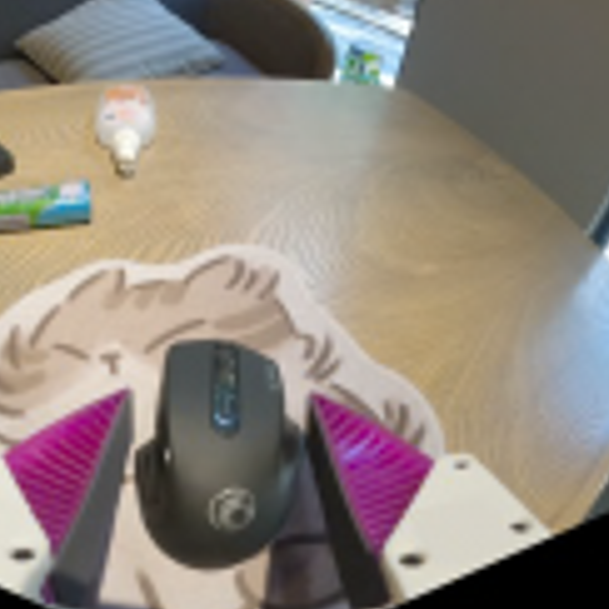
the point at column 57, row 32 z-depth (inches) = 34.3
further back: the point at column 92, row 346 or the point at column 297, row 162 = point at column 297, row 162
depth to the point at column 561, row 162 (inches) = 33.6
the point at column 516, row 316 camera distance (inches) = 13.9
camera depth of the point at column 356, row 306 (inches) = 12.1
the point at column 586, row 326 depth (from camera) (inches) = 14.9
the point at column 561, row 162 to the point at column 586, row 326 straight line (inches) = 26.2
